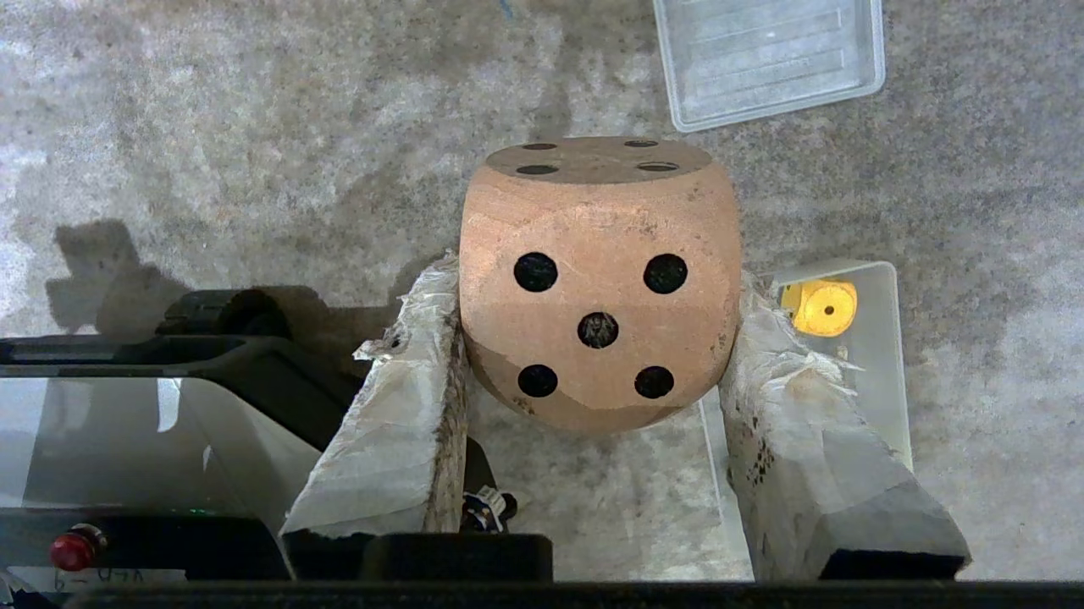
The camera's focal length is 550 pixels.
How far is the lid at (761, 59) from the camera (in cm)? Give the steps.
Physical size: about 19.1 cm
Edge pixels: (663, 66), (884, 52)
Size in the image = sqrt((884 - 663)^2 + (66 - 52)^2) = 221 px
Depth = focal length * physical size / size in the image = 550 * 19.1 / 221 = 47.5 cm
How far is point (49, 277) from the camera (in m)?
0.584
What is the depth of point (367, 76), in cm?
50.9
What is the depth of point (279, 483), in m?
0.337
